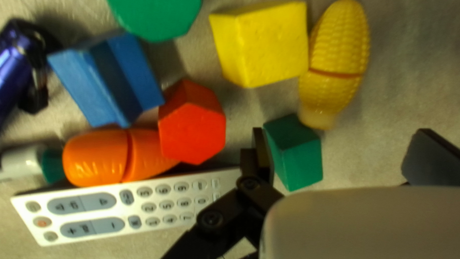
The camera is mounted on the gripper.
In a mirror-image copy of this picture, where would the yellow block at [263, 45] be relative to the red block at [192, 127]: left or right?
left
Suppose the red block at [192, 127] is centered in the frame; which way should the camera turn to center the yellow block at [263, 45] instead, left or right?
right
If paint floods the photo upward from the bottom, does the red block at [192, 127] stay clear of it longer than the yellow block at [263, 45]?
no
